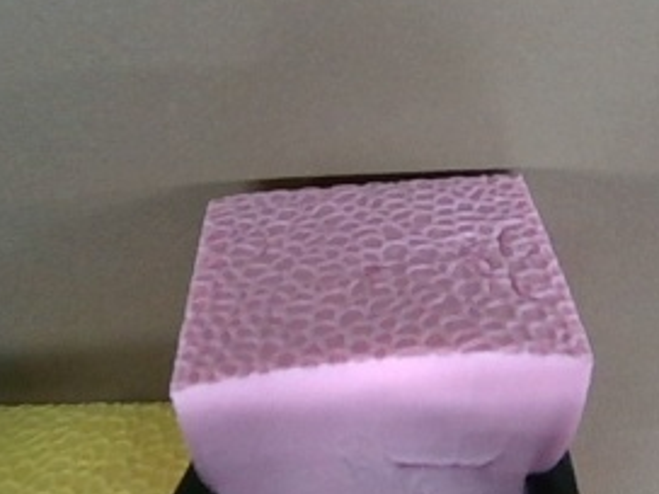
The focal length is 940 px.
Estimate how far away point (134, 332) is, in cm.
20.0
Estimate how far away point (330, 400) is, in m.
0.125
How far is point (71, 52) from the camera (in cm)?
17.5
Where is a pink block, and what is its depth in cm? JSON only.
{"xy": [384, 357], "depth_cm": 12.6}
